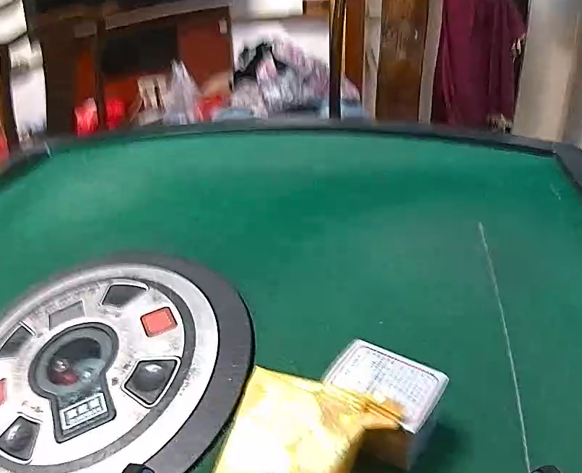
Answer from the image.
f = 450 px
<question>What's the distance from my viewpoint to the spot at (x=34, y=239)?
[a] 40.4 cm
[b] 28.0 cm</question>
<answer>[a]</answer>
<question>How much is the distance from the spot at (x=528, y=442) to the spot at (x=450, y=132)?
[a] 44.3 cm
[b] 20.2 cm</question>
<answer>[a]</answer>
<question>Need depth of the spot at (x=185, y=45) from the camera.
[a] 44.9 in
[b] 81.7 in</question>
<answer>[b]</answer>
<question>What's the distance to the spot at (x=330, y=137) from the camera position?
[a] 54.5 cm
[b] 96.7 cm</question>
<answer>[a]</answer>
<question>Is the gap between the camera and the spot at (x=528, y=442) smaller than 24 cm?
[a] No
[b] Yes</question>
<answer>[b]</answer>
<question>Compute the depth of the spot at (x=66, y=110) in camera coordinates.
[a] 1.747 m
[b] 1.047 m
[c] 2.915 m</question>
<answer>[b]</answer>
